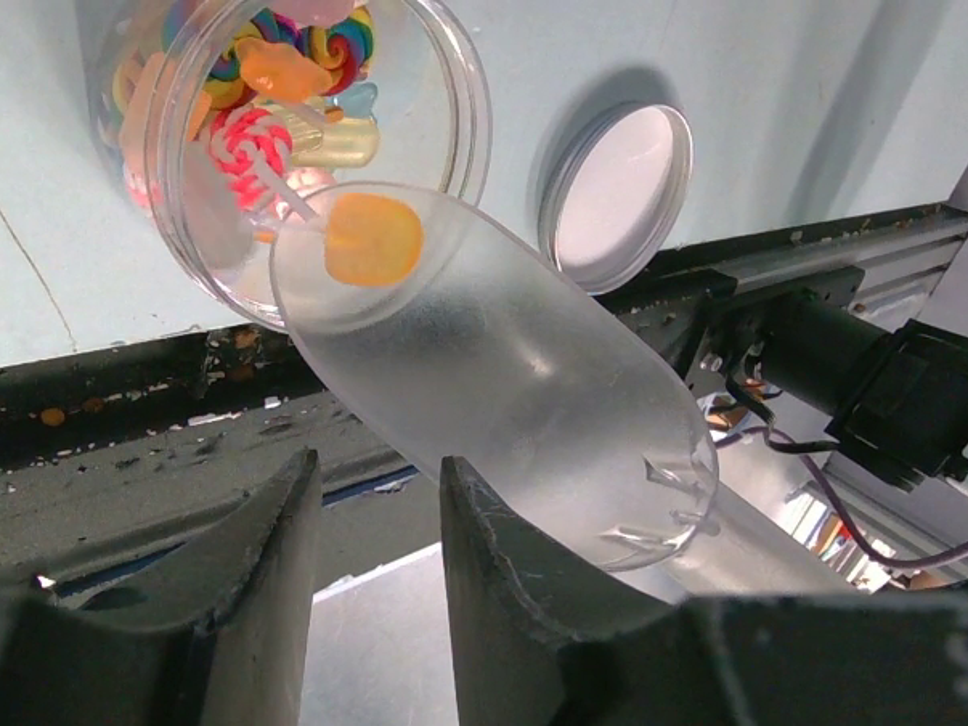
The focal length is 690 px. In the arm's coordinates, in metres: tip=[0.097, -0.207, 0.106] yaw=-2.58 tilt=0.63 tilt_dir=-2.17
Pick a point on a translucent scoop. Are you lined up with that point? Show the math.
Translucent scoop: pixel (484, 365)
Where the gripper would land if lowered vertically: (197, 280)
Offset right in the picture ≈ 0.036 m
Offset up in the picture ≈ 0.008 m (as if seen from straight overhead; perspective puts the point's pixel below the landing spot)
Picture right, in the arm's axes = (cos(yaw), sin(yaw)) = (cos(-2.58), sin(-2.58)) = (-0.846, -0.533)
Picture up, in the arm's axes = (-sin(yaw), cos(yaw)) = (0.533, -0.846)
Move = offset right × picture right + offset up × picture up = 0.036 × (-0.846, -0.533) + 0.008 × (0.533, -0.846) = (-0.026, -0.026) m
Goal = tip + move = (0.097, -0.207) + (-0.026, -0.026) = (0.071, -0.233) m
Distance to move = √((-0.026)² + (-0.026)²) = 0.037 m
Lined up (within 0.02 m)? 0.037 ≥ 0.02, so no
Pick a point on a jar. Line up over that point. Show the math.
Jar: pixel (162, 100)
Where the gripper would land if lowered vertically: (197, 280)
Offset right in the picture ≈ -0.015 m
Offset up in the picture ≈ 0.066 m
Picture right, in the arm's axes = (cos(yaw), sin(yaw)) = (cos(-2.58), sin(-2.58)) = (-0.846, -0.533)
Picture up, in the arm's axes = (-sin(yaw), cos(yaw)) = (0.533, -0.846)
Move = offset right × picture right + offset up × picture up = -0.015 × (-0.846, -0.533) + 0.066 × (0.533, -0.846) = (0.048, -0.048) m
Goal = tip + move = (0.097, -0.207) + (0.048, -0.048) = (0.145, -0.255) m
Distance to move = √(0.048² + (-0.048)²) = 0.068 m
Already lined up (within 0.02 m)? 0.068 ≥ 0.02, so no
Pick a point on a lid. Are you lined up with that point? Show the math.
Lid: pixel (620, 180)
Where the gripper would land if lowered vertically: (197, 280)
Offset right in the picture ≈ 0.194 m
Offset up in the picture ≈ -0.006 m (as if seen from straight overhead; perspective puts the point's pixel above the landing spot)
Picture right, in the arm's axes = (cos(yaw), sin(yaw)) = (cos(-2.58), sin(-2.58)) = (-0.846, -0.533)
Picture up, in the arm's axes = (-sin(yaw), cos(yaw)) = (0.533, -0.846)
Move = offset right × picture right + offset up × picture up = 0.194 × (-0.846, -0.533) + (-0.006) × (0.533, -0.846) = (-0.167, -0.098) m
Goal = tip + move = (0.097, -0.207) + (-0.167, -0.098) = (-0.070, -0.305) m
Distance to move = √((-0.167)² + (-0.098)²) = 0.194 m
Lined up (within 0.02 m)? 0.194 ≥ 0.02, so no
